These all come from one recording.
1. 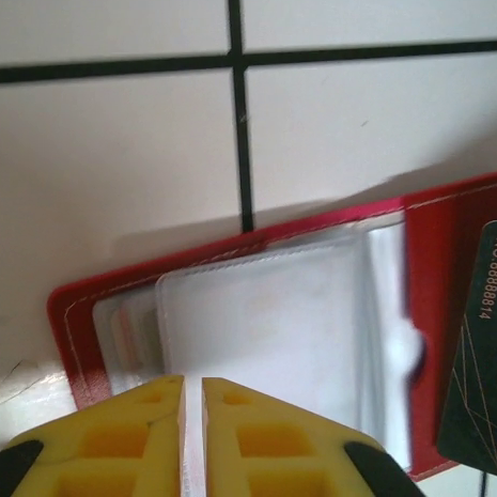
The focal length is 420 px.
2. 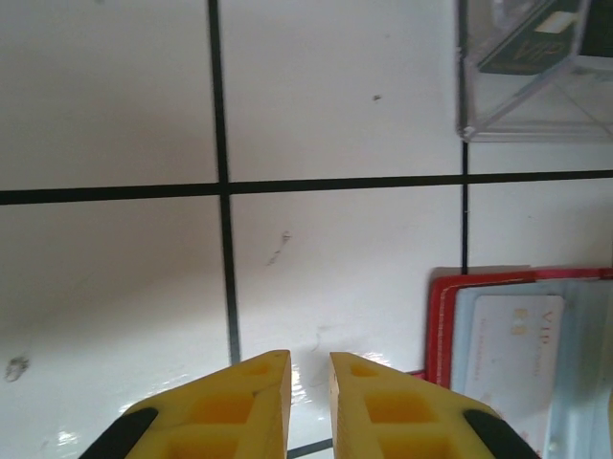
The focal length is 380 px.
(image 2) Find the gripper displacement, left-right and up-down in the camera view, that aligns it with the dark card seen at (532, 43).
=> right: 82 mm and up: 73 mm
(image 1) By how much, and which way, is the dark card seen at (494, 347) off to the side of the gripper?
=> right: 90 mm
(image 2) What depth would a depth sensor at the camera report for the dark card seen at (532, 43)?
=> approx. 139 mm
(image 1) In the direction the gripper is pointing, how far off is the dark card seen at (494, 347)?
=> approx. 29 mm
